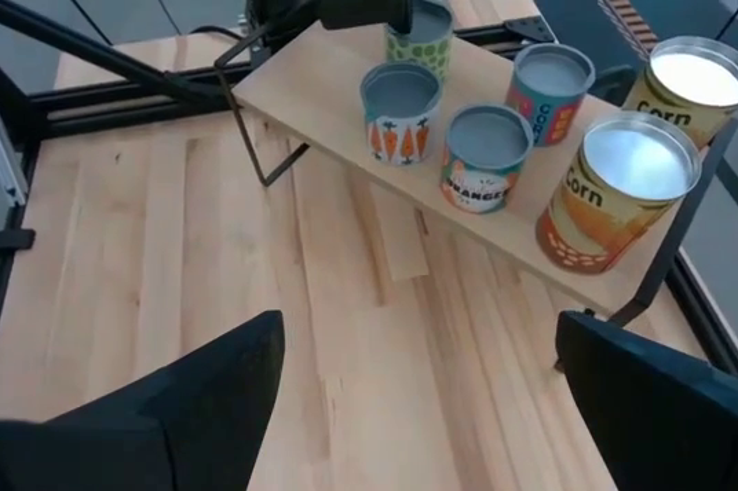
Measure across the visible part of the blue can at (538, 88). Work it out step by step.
Physical size ≈ 6.0 cm
Opposite edges: (512, 75), (577, 108)
Size in the image = √((577 - 512)² + (108 - 75)²) = 73 px
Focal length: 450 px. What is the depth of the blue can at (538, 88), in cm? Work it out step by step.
Depth = focal length × physical size / size in the image = 450 × 6.0 / 73 = 37.0 cm
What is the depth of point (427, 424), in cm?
42.7
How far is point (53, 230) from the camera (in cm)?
53.9
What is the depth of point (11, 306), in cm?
49.2
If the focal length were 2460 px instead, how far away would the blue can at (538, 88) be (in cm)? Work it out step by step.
Depth = focal length × physical size / size in the image = 2460 × 6.0 / 73 = 202.2 cm
